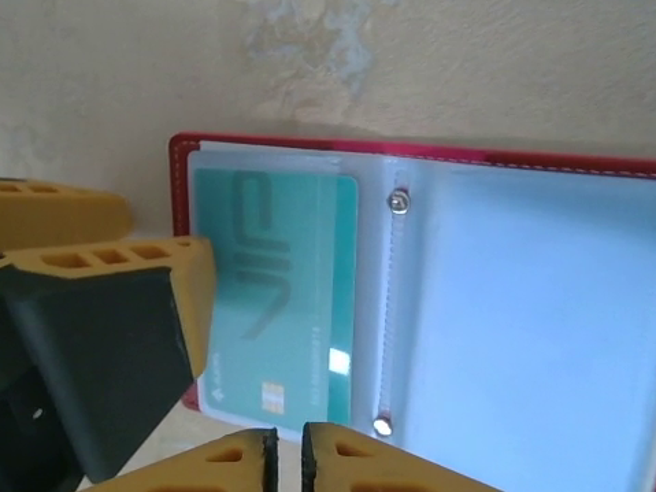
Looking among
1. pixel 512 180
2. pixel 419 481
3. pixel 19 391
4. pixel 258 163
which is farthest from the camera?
pixel 258 163

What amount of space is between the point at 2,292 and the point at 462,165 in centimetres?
11.4

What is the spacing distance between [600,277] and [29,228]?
172 mm

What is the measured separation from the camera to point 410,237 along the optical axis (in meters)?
0.151

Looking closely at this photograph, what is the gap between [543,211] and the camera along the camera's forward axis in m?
0.135

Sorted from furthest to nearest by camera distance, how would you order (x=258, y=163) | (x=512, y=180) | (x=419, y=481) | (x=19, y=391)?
1. (x=258, y=163)
2. (x=512, y=180)
3. (x=19, y=391)
4. (x=419, y=481)

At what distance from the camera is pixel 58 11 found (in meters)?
0.196

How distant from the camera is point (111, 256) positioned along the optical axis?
0.445 feet

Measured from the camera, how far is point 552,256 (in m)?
0.137

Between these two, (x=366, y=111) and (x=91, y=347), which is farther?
(x=366, y=111)

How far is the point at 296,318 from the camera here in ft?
0.553

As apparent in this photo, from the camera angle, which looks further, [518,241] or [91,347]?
[518,241]

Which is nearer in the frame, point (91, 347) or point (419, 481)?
point (419, 481)

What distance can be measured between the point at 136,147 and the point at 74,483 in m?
0.117

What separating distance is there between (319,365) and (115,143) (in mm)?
113

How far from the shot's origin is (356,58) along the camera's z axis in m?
0.154

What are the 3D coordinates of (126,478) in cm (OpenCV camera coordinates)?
(-2.7, 3.1, 6.9)

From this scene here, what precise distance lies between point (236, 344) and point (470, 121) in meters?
0.101

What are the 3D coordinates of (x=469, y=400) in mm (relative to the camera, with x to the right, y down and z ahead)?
(39, 43, 153)

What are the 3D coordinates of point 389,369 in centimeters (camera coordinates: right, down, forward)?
(1.8, 3.7, 16.1)

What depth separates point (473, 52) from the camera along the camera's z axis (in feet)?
0.464

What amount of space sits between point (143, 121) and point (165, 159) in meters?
0.016

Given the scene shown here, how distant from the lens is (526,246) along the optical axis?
13.9 cm
